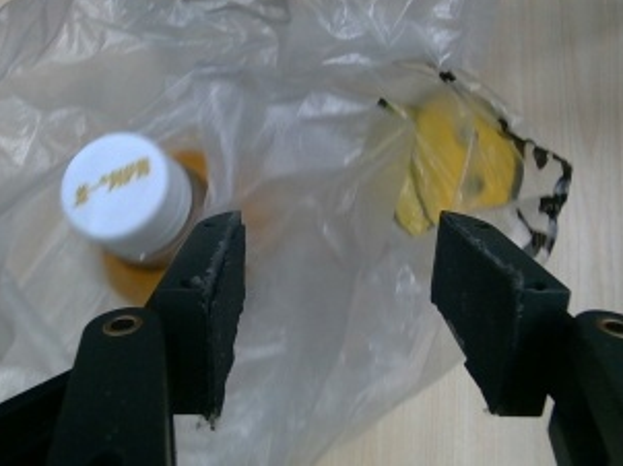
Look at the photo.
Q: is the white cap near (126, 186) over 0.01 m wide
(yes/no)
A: yes
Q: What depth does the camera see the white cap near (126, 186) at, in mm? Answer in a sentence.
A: The white cap near (126, 186) sits 112 mm from the camera.
